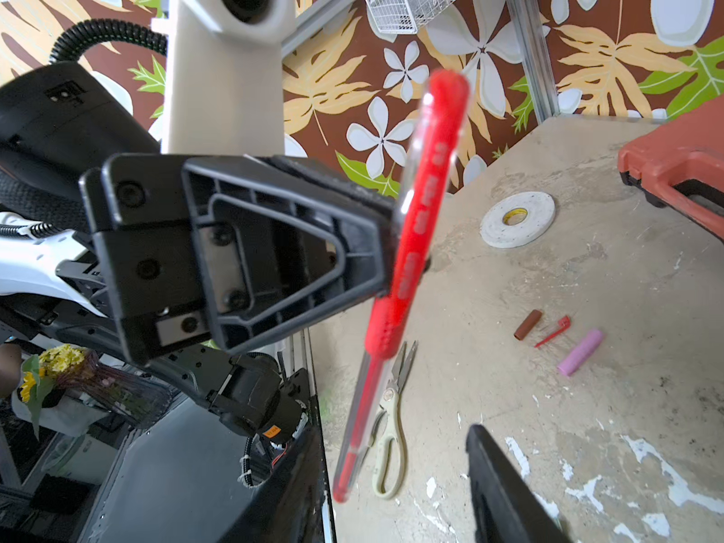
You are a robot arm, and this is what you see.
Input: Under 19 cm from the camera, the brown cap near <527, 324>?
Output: no
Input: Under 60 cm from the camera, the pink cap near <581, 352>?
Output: yes
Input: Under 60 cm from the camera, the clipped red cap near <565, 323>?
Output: yes
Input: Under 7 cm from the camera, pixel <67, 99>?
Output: no
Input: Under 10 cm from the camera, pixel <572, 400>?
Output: no
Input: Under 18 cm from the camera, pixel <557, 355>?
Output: no
